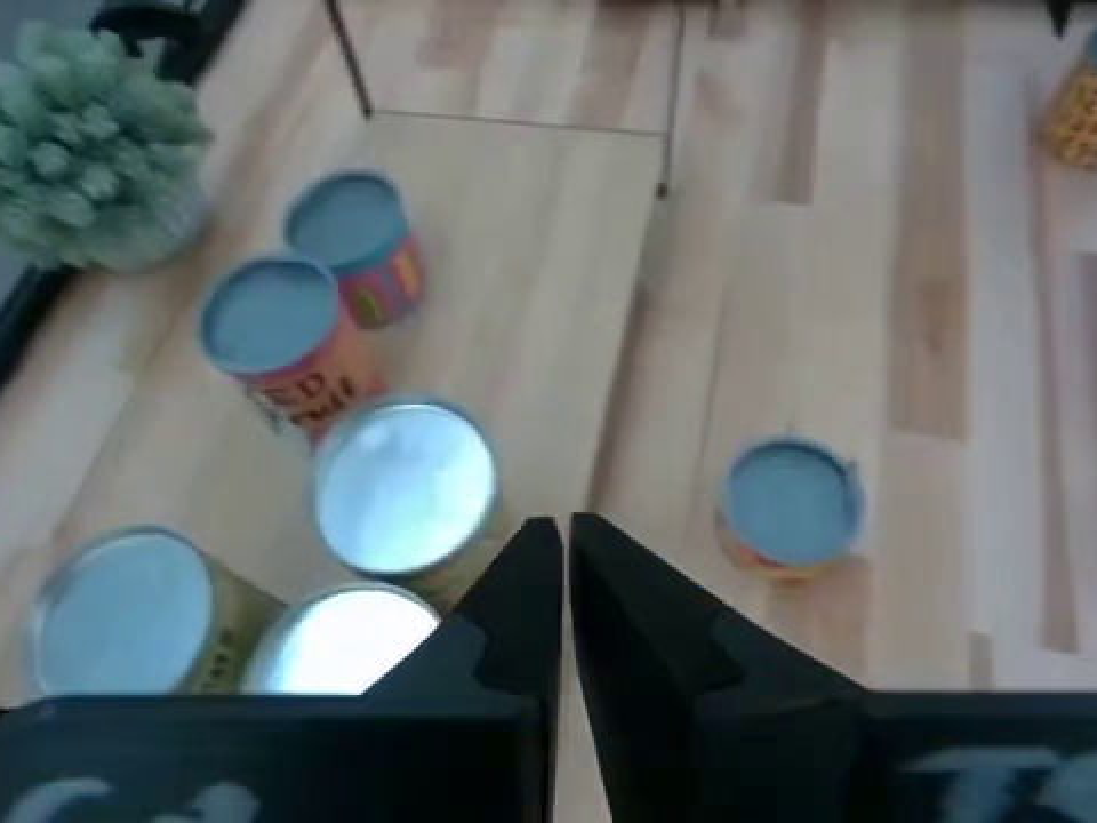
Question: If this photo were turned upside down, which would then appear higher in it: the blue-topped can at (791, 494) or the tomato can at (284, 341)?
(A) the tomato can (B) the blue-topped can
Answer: (B) the blue-topped can

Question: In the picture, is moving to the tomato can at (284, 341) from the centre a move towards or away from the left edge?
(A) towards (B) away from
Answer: (A) towards

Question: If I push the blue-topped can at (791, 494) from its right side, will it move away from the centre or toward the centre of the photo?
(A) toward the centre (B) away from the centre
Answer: (A) toward the centre

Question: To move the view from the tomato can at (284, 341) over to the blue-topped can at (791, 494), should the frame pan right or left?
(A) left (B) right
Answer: (B) right

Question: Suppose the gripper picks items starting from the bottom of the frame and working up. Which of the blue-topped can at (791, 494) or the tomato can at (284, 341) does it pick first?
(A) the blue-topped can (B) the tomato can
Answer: (A) the blue-topped can

